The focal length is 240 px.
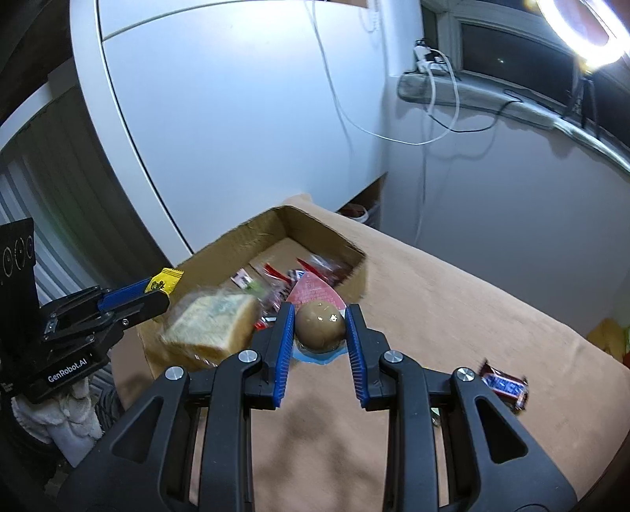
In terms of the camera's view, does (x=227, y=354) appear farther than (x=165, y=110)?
No

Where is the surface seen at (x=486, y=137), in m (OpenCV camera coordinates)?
(0.417, -0.277, 0.446)

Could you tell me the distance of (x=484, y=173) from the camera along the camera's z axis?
0.506 m

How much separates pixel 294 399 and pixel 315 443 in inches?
2.07

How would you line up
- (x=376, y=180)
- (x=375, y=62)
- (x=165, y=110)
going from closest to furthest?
(x=165, y=110)
(x=375, y=62)
(x=376, y=180)

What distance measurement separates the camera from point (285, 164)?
1.447 ft

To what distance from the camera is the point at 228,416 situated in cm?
5.1

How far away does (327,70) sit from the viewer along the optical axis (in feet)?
1.290

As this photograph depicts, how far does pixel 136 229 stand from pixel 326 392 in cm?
42.9

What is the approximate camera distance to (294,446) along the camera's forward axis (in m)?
0.174

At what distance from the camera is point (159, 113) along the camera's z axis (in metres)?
0.231

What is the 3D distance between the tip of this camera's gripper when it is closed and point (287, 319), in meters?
0.028

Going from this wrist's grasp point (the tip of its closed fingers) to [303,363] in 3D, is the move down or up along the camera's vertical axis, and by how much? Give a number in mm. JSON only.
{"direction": "down", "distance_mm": 86}

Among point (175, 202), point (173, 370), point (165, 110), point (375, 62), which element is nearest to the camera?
point (173, 370)

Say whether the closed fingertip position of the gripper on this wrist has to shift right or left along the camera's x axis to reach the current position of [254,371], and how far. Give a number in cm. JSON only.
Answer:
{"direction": "left", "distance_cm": 2.3}

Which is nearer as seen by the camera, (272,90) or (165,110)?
(165,110)

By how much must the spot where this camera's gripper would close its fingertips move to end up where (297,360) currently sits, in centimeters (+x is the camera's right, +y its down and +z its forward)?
(-2.3, 8.3, 11.3)

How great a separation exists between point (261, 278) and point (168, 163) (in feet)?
0.693

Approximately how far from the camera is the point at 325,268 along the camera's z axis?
0.256 metres

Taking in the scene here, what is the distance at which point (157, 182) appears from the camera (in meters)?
0.274

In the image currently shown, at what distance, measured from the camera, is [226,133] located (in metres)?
0.324

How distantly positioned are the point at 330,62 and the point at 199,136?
1.012 ft

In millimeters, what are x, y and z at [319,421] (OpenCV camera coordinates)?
(2, 167, 192)

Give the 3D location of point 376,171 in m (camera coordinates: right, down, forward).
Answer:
(0.179, -0.237, 0.698)

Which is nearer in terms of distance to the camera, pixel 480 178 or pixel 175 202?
pixel 175 202

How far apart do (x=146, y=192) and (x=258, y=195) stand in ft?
0.675

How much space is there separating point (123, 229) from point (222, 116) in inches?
10.99
